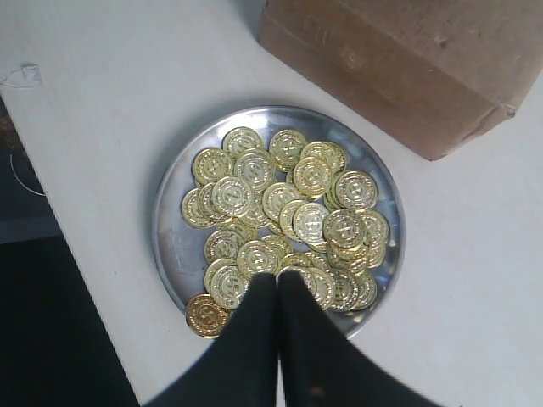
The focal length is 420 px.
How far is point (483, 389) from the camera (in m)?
0.332
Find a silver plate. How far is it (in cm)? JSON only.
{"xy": [178, 243], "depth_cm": 33.6}
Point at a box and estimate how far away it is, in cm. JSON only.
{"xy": [436, 71], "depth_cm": 28.4}
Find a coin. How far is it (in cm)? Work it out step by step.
Location: (206, 317)
Edge pixels: (193, 330), (216, 304)
Span in the image = sqrt((216 - 193)^2 + (330 - 304)^2) = 35 px
Real span: about 2.5 cm
Depth = focal length * real span / span in the image = 420 * 2.5 / 35 = 30.0 cm
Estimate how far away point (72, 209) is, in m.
0.338
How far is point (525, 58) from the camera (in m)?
0.288
